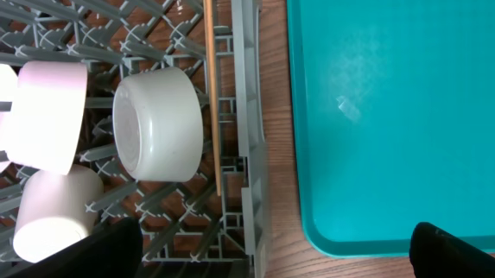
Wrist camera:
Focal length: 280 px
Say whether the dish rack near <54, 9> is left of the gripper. yes
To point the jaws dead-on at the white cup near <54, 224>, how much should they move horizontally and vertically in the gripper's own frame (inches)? left 8.1 inches, down 4.6 inches
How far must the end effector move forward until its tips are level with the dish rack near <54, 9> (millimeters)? about 263 millimeters
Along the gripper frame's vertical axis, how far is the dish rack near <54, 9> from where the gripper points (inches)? up 2.4 inches
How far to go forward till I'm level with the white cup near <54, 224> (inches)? about 4.8 inches
